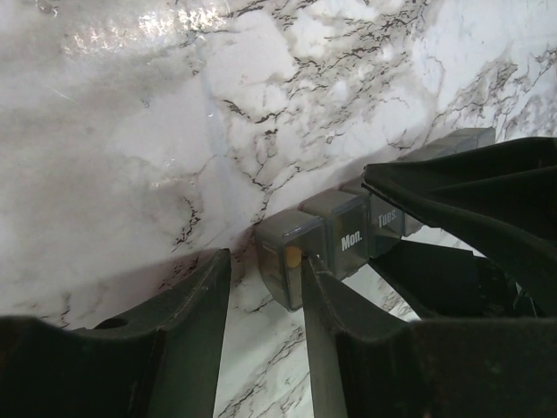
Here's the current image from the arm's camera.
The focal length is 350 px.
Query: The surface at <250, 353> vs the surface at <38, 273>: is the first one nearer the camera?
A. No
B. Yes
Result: A
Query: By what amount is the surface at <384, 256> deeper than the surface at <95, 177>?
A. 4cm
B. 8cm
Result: B
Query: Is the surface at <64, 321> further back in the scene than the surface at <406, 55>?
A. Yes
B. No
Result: B
